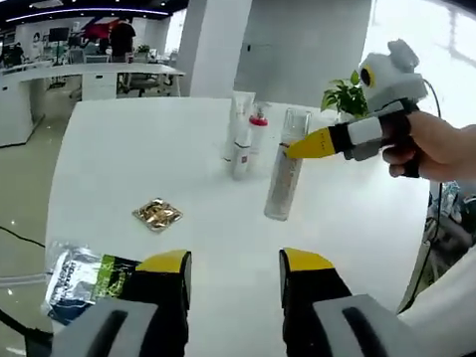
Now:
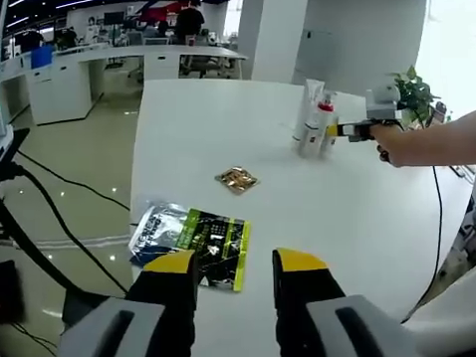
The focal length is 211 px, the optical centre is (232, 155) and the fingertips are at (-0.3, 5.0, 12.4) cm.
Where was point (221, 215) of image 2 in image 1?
[138, 259]
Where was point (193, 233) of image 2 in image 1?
[108, 283]
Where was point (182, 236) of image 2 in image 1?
[97, 287]
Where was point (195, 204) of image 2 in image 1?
[109, 248]
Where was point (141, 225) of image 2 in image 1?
[56, 274]
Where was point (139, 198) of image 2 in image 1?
[54, 242]
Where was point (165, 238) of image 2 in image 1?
[80, 290]
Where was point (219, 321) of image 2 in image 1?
out of view
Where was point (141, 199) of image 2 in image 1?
[56, 243]
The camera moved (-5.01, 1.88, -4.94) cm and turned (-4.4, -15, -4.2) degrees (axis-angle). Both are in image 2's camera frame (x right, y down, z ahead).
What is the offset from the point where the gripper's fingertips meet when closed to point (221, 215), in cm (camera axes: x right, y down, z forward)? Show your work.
In image 1: (138, 259)
Lens distortion: too large to triangulate
Depth by eye: about 32.0 cm
Right of the camera: about -1.7 cm
Down from the camera: about 9.3 cm
From the fingertips = (right, down, depth) - fingertips = (-1.7, 9.3, 32.0) - (-0.3, 5.0, 12.4) = (-1.4, 4.3, 19.6) cm
If I closed now, would that point be between the fingertips? no
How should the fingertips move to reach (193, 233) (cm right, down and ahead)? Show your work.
In image 1: (108, 283)
Lens distortion: too large to triangulate
Depth by eye: about 28.0 cm
Right of the camera: about -5.5 cm
Down from the camera: about 11.0 cm
From the fingertips = (right, down, depth) - fingertips = (-5.5, 11.0, 28.0) - (-0.3, 5.0, 12.4) = (-5.2, 6.0, 15.6) cm
If I closed now, would that point be between the fingertips? no
